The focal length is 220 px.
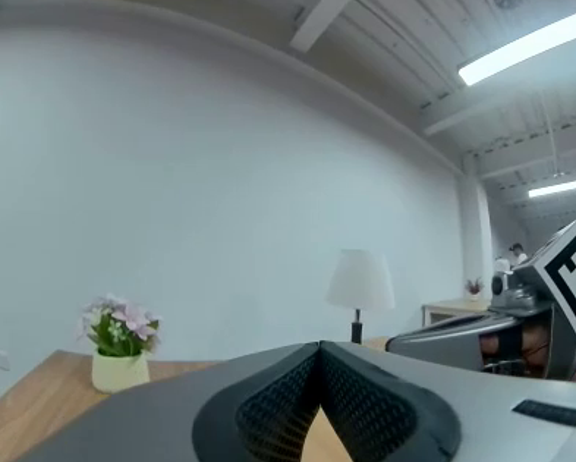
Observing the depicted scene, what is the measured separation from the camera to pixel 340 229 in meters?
1.509

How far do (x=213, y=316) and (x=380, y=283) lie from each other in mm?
903

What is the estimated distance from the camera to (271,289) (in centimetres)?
126.5

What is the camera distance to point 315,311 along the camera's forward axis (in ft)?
4.493

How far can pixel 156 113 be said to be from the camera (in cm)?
109.5

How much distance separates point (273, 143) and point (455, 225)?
2.394 metres

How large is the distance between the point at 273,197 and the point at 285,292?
575 mm

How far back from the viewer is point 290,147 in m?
1.403

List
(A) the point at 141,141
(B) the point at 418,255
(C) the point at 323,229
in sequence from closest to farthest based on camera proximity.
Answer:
(A) the point at 141,141 < (C) the point at 323,229 < (B) the point at 418,255

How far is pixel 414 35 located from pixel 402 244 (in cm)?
175.2

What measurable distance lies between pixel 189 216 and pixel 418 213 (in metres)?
1.958

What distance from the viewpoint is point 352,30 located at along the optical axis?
4.223 feet

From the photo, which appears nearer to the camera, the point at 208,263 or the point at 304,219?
the point at 208,263

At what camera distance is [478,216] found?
2.262m

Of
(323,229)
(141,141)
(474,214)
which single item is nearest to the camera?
(141,141)

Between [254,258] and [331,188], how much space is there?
2.378 feet

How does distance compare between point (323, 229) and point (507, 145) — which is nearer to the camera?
point (323, 229)

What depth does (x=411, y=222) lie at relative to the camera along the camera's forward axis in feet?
6.099

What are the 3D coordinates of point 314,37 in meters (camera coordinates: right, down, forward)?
(0.139, -1.323, 1.209)

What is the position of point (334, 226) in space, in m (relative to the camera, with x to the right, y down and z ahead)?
(0.320, -0.030, 1.488)

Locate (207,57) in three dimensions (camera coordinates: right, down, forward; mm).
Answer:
(-560, -1119, 1207)

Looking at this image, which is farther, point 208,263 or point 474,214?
point 474,214

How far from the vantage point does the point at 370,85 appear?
164.3 cm
